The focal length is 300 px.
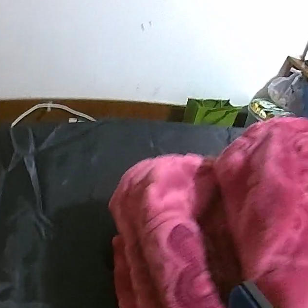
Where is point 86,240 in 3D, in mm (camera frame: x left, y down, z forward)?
(74, 96, 318)

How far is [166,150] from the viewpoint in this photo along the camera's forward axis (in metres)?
0.466

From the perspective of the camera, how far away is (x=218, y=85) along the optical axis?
5.817ft

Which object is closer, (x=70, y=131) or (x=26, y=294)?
(x=26, y=294)

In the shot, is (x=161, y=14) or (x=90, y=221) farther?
(x=161, y=14)

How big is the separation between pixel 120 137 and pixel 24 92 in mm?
1311

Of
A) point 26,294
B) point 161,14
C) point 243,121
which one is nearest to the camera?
point 26,294

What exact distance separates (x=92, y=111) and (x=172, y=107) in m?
0.479

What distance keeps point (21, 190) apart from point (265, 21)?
166.8 centimetres

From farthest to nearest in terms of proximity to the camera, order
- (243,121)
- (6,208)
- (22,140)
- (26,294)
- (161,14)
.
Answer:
1. (243,121)
2. (161,14)
3. (22,140)
4. (6,208)
5. (26,294)

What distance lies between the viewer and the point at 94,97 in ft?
5.492

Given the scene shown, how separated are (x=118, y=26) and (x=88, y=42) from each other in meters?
0.176

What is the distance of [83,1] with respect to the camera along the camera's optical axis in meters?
1.313

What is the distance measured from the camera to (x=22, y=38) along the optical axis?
1354 mm

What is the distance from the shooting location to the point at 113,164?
1.376 feet

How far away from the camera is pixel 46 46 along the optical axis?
4.648ft

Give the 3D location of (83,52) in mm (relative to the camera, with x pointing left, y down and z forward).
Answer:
(354, -547, 1488)

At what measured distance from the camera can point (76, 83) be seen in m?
1.593

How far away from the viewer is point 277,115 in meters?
1.678

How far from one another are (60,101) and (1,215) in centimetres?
141.2

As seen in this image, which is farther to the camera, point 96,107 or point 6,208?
point 96,107

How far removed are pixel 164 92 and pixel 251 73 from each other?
56.5 centimetres

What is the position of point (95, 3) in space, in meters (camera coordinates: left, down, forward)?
(0.261, -0.755, 1.333)
